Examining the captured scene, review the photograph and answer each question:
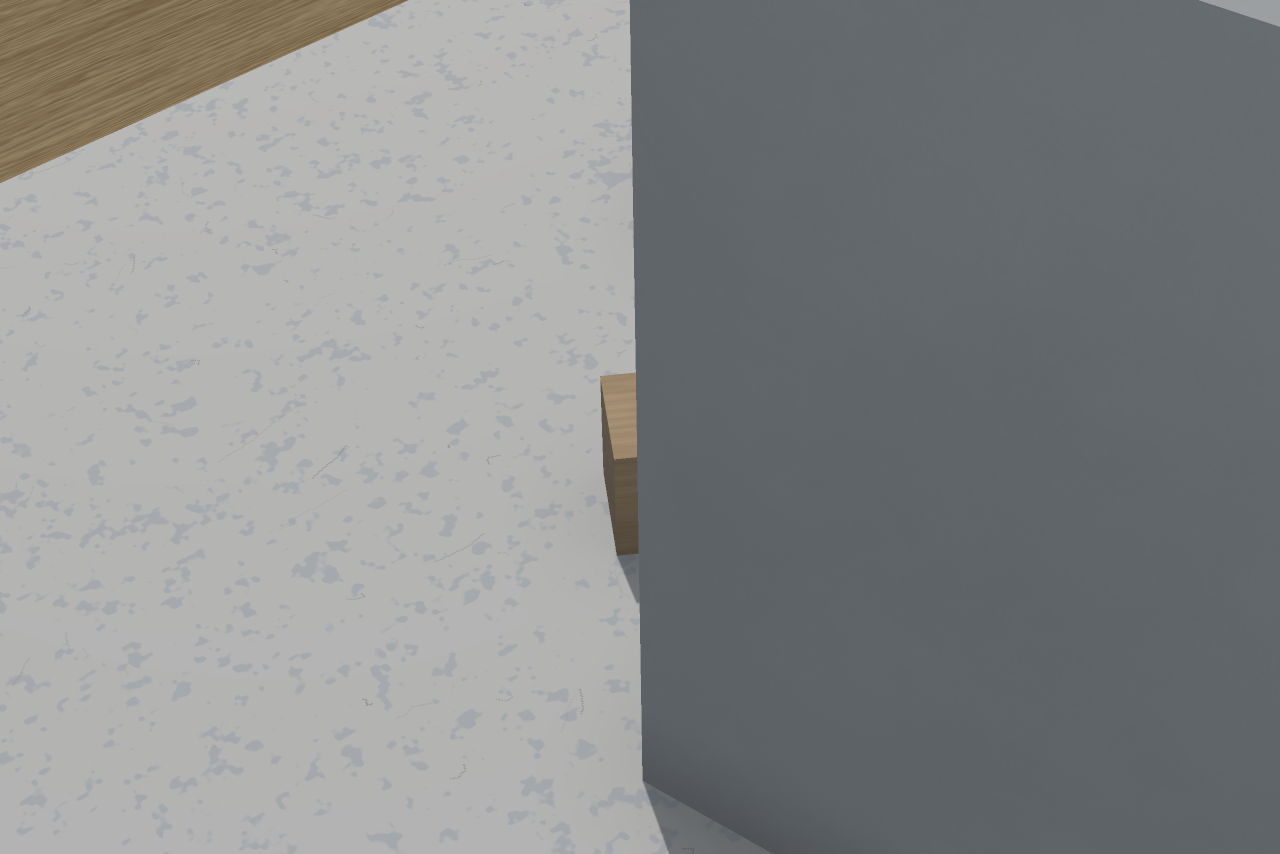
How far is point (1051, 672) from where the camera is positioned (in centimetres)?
46.6

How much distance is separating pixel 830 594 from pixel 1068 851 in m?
0.088

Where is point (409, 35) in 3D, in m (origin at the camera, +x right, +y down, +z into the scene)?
(-0.100, -0.170, 0.884)

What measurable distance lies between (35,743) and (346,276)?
0.228 m

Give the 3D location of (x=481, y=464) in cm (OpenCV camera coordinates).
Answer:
(-5.5, 1.3, 70.1)

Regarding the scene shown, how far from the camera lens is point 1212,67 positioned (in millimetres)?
345

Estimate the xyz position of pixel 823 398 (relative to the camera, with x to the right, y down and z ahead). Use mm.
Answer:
(41, -6, 455)

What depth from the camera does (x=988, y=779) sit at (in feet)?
1.658

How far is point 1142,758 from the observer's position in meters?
0.466

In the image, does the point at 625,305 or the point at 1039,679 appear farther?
the point at 625,305

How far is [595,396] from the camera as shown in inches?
28.50

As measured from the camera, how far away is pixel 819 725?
1.754 ft

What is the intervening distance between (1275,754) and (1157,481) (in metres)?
0.074

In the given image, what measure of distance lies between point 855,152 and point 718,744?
22.0 cm

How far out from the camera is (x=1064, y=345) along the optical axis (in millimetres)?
403

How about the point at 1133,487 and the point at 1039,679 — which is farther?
the point at 1039,679

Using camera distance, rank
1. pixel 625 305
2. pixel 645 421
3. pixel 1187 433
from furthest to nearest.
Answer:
pixel 625 305
pixel 645 421
pixel 1187 433

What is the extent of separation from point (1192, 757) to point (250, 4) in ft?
6.649

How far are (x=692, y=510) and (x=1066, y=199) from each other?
0.158 m

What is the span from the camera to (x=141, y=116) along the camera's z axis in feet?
7.122

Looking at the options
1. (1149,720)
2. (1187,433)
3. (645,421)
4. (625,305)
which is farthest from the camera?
(625,305)

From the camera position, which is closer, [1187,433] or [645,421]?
[1187,433]

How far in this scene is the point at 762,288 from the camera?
0.444 m
